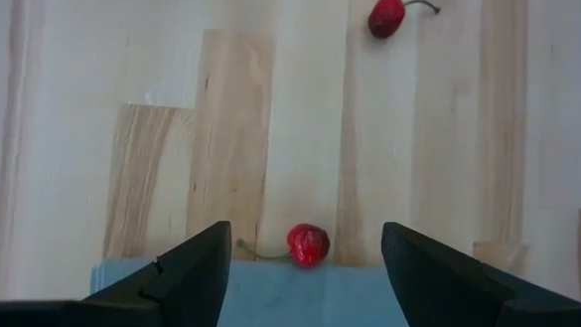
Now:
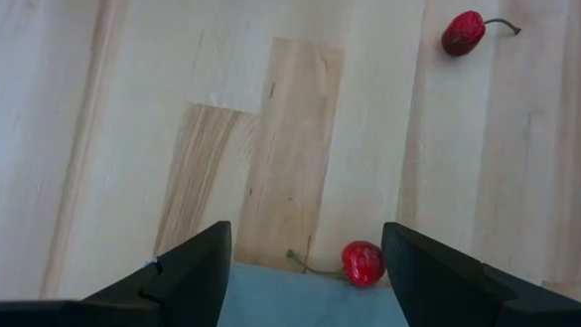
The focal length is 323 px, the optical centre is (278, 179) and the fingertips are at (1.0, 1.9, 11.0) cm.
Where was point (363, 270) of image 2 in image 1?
[306, 251]
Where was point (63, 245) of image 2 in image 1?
[6, 252]
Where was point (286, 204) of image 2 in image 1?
[231, 195]
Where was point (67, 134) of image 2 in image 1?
out of view
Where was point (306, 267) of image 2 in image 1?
[255, 255]
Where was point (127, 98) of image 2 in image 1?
[56, 103]
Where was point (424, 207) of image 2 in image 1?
[363, 185]
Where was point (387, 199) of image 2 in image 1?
[328, 181]
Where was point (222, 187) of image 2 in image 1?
[166, 184]
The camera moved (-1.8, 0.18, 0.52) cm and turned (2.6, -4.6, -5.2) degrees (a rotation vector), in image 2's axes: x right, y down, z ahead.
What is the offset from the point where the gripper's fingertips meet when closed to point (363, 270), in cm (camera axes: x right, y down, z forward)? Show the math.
Match in image 1: (306, 251)
Lens distortion: small
With the camera's turn undone = (306, 251) rotated by (-2.6, 4.6, 5.2) degrees = (325, 271)
Parallax in x = 325 - 363 = -38 px
Pixels from centre = 325 - 278 = 47 px
Depth = (focal length * move right - pixels from centre * move ahead) / parallax = (323 * (-1.8) - 47 * 0.52) / (-38) = (-581.4 - 24.44) / (-38) = -605.84 / (-38) = 15.9 cm
Right of the camera = (x - centre x) * depth / focal length = (363 - 278) * 15.9 / 323 = 4.2 cm
Down from the camera = (y - centre y) * depth / focal length = (270 - 179) * 15.9 / 323 = 4.5 cm
Offset = (right, down, depth) - fingertips = (4.2, 4.5, 15.9) - (1.0, 1.9, 11.0) = (3.2, 2.6, 4.9) cm
Between the fingers? no
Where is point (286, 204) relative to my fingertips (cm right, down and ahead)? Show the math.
Match in image 1: (231, 195)
Lens distortion: small
With the camera's turn undone = (231, 195) rotated by (-2.6, 4.6, 5.2) degrees = (255, 206)
Parallax in x = 255 - 286 = -31 px
Pixels from centre = 255 - 278 = -23 px
Depth = (focal length * move right - pixels from centre * move ahead) / parallax = (323 * (-1.8) - (-23) * 0.52) / (-31) = (-581.4 - (-11.96)) / (-31) = -569.44 / (-31) = 18.4 cm
Right of the camera = (x - centre x) * depth / focal length = (286 - 278) * 18.4 / 323 = 0.5 cm
Down from the camera = (y - centre y) * depth / focal length = (204 - 179) * 18.4 / 323 = 1.4 cm
Offset = (right, down, depth) - fingertips = (0.5, 1.4, 18.4) - (1.0, 1.9, 11.0) = (-0.5, -0.5, 7.4) cm
Between the fingers? no
